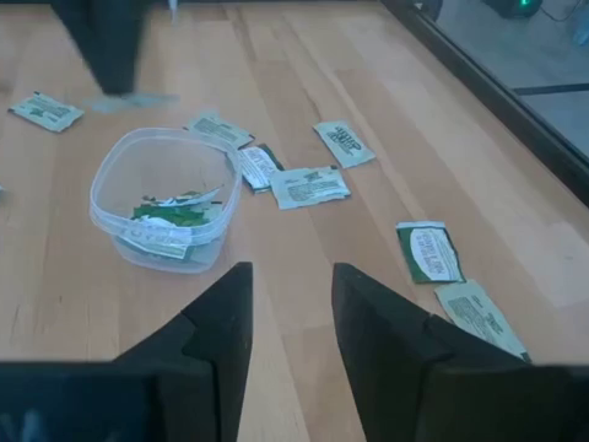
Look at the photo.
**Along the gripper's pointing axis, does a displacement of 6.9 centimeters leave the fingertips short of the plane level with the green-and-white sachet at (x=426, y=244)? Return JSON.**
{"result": true}

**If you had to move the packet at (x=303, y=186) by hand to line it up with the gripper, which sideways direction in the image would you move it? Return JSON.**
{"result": "left"}

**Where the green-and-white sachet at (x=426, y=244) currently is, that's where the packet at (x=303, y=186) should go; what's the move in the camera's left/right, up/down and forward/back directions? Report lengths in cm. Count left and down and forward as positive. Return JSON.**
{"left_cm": -8.7, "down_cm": 4.5, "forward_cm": -2.8}

